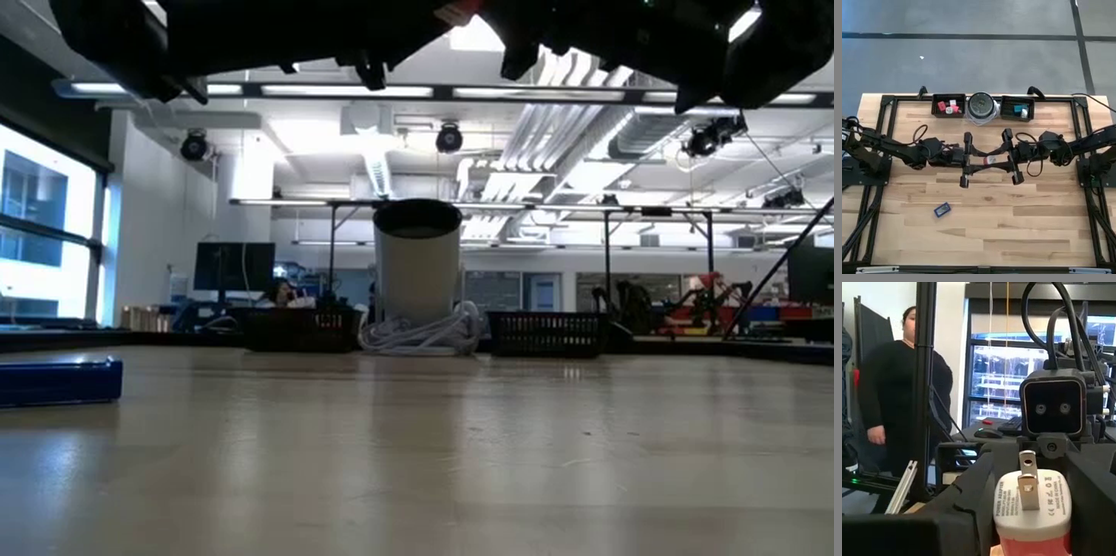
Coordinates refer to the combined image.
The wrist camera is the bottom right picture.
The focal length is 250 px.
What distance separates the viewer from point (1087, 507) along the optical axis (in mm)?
75

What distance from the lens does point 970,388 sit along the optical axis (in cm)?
325.7

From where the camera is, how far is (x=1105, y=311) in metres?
2.777

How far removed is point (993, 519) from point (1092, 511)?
1.35 inches

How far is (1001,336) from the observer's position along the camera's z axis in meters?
3.085

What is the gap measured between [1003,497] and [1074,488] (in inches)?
1.02

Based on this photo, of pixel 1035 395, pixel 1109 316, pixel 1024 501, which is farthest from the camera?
pixel 1109 316

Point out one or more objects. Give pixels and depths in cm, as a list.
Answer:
- prongs (1026, 482): 8.5 cm

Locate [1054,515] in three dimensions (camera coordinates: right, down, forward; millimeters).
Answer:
(26, 33, 80)

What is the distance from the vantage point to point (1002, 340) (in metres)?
3.085

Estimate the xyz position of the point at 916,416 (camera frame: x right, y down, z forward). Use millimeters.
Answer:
(-143, -6, 602)

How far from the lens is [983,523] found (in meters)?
0.074

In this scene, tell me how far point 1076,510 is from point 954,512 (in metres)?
0.049

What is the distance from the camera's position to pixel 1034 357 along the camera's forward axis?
3029 mm

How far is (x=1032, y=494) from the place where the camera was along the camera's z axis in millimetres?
84

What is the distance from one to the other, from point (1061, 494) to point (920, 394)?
540 mm

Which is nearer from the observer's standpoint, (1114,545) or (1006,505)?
(1114,545)

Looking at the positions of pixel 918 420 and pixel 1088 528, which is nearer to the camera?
pixel 1088 528
